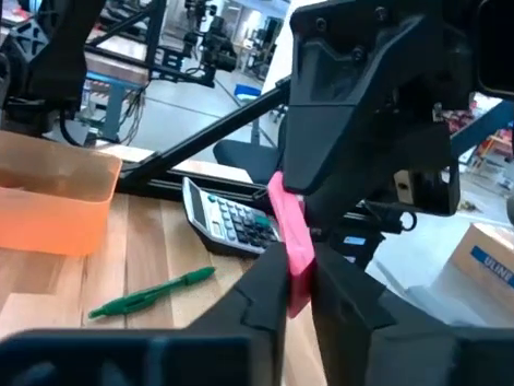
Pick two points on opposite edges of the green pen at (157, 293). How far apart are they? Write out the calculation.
Actual size ≈ 13.5 cm
Endpoints: (90, 318), (213, 274)
Apparent size = √((213 - 90)² + (318 - 274)²) = 131 px
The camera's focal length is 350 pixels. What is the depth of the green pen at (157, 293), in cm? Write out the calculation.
Depth = focal length × actual size / apparent size = 350 × 13.5 / 131 = 36.1 cm
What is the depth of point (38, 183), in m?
0.427
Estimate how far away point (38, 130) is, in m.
0.438
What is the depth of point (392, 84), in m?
0.134
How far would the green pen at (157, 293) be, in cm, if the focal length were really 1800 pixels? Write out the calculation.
Depth = focal length × actual size / apparent size = 1800 × 13.5 / 131 = 185.5 cm
